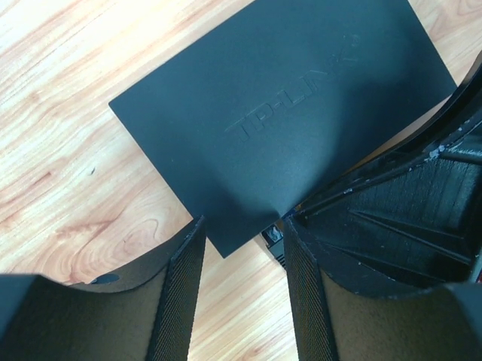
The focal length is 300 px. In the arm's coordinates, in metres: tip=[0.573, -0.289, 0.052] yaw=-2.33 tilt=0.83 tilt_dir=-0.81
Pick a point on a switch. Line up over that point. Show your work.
Switch: pixel (286, 113)
Where the gripper would land: (243, 221)
Gap right in the picture ≈ 0.021 m
Gap up in the picture ≈ 0.056 m
Picture right, in the arm's axes = (cos(yaw), sin(yaw)) = (cos(-2.33), sin(-2.33)) = (-0.688, -0.725)
Picture up, in the arm's axes = (-sin(yaw), cos(yaw)) = (0.725, -0.688)
Move = gap right × picture right + gap up × picture up = 0.021 × (-0.688, -0.725) + 0.056 × (0.725, -0.688) = (0.026, -0.054) m
Target = tip + move = (0.573, -0.289) + (0.026, -0.054) = (0.599, -0.343) m
Length of the move = √(0.026² + (-0.054)²) = 0.060 m
Already lined up (within 0.02 m)? 0.060 ≥ 0.02, so no
